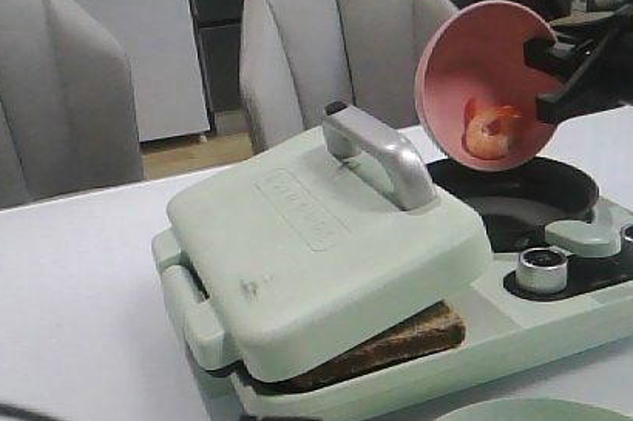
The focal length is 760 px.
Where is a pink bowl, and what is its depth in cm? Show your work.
Pixel: (474, 56)
Endpoints: (488, 0), (488, 170)
Span in the image = 170 - 0 = 170 px
Real span ≈ 13.3 cm
Distance from the camera = focal length * real span / span in the image = 760 * 13.3 / 170 = 59.5 cm
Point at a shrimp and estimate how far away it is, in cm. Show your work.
Pixel: (491, 134)
Endpoints: (465, 126), (517, 137)
Span in the image = sqrt((517 - 465)^2 + (137 - 126)^2) = 53 px
Real span ≈ 4.4 cm
Distance from the camera = focal length * real span / span in the image = 760 * 4.4 / 53 = 63.1 cm
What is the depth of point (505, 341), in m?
0.475
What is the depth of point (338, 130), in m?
0.525
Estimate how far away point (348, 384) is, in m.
0.443
